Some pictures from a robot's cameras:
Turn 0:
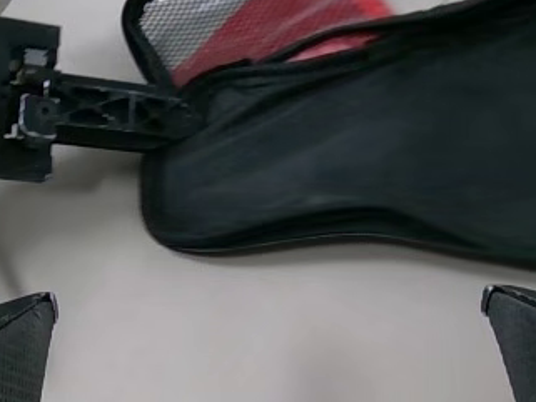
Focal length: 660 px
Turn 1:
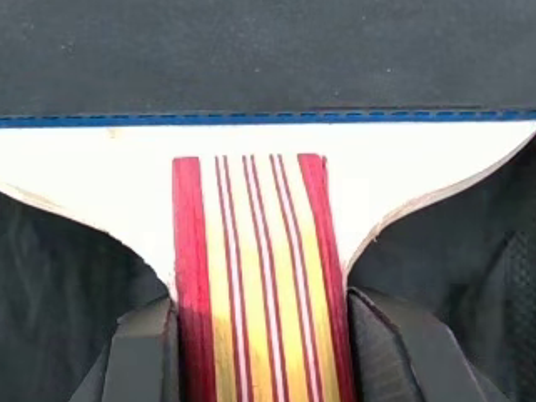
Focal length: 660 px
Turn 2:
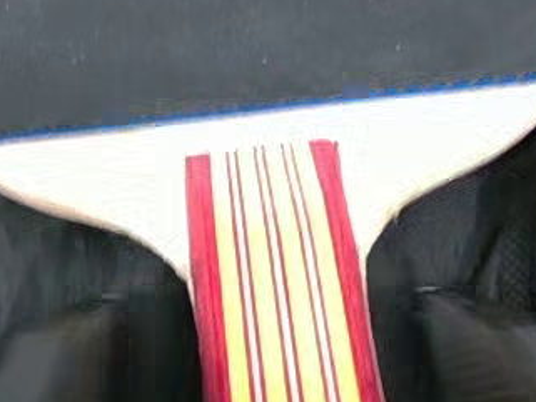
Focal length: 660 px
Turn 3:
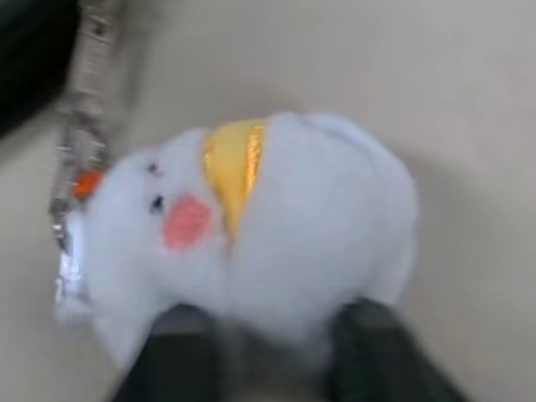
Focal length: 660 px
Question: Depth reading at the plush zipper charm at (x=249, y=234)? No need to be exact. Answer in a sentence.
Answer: The plush zipper charm at (x=249, y=234) sits about 87 mm away.

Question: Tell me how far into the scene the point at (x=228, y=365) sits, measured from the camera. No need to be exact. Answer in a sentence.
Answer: Its depth is about 90 mm.

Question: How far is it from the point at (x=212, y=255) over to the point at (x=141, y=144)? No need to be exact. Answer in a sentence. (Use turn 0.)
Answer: My estimate is 64 mm.

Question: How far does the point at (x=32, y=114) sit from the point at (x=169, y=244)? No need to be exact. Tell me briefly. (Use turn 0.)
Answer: approx 78 mm

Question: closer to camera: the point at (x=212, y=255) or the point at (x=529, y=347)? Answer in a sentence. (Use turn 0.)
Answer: The point at (x=529, y=347) is the nearer one.

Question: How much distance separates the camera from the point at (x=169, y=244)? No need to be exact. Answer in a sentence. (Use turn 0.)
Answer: It's about 279 mm away.

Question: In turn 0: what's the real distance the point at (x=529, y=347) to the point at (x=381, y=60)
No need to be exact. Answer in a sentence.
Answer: They're about 236 mm apart.

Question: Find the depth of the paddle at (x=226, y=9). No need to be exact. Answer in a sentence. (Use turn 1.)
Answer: I'd estimate 123 mm.

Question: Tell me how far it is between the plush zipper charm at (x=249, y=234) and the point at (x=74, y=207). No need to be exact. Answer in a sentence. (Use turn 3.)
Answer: They're about 33 mm apart.

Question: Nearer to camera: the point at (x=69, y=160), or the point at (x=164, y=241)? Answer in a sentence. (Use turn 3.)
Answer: It looks like the point at (x=164, y=241) is nearer.

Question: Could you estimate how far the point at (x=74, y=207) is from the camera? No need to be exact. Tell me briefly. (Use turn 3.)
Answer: Somewhere near 103 mm.

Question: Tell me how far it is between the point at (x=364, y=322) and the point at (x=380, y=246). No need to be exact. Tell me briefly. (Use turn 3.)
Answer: Estimated: 17 mm.

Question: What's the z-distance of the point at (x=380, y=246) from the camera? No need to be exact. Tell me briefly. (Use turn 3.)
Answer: Depth: 95 mm.

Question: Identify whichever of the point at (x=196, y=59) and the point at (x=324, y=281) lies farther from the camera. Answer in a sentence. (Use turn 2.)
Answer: The point at (x=196, y=59) is further.

